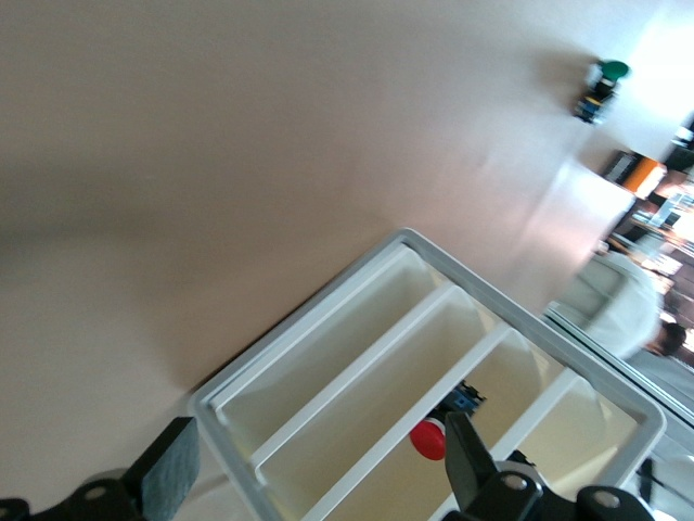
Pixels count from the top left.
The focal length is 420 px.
(1) How big is the sideways gap from the hand to the red-capped button seen at (428, 440), and which way?
Solution: Right: 77 mm
(2) Along the gripper's pointing direction, how far is the fingertip plane from the red-capped button seen at (428, 440)?
Solution: Approximately 185 mm
